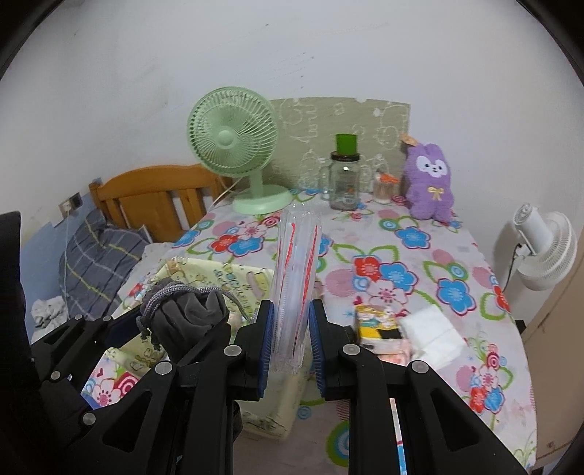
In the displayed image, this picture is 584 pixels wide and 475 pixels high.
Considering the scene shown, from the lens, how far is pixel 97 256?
74.0cm

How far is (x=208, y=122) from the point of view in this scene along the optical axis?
1.307 ft

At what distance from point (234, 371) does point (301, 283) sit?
6.4cm

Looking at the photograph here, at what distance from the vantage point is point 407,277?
0.342m

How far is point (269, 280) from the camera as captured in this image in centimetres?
23.9

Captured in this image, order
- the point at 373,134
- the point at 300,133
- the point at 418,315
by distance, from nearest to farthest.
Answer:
the point at 418,315, the point at 373,134, the point at 300,133

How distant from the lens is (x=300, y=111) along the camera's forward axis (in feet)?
1.808

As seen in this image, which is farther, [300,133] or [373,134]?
[300,133]

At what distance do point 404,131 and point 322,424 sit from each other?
26.38 inches

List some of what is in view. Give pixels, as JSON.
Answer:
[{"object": "clear plastic packet", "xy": [298, 278]}]

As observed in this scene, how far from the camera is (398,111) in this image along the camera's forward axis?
476 millimetres

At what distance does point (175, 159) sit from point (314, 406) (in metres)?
0.864

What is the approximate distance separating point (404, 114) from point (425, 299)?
49.4 cm

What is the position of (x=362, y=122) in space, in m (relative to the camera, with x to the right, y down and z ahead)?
(0.201, -0.352, 0.527)

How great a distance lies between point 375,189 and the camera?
567 millimetres

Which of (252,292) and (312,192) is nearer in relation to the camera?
(252,292)

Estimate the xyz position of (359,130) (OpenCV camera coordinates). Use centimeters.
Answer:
(19.3, -33.3, 54.4)

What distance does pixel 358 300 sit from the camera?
0.317 metres
